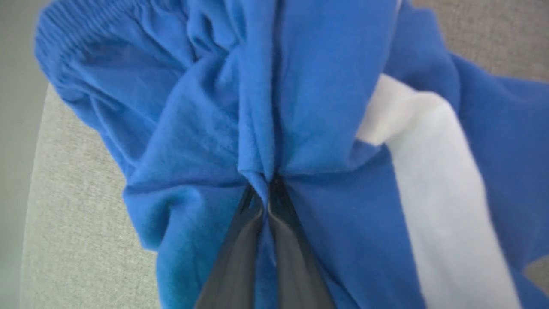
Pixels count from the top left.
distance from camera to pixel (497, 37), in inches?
4.7 in

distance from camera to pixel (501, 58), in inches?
4.6 in

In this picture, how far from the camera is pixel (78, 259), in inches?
5.3 in

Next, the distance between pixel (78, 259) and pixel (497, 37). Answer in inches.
11.9 in

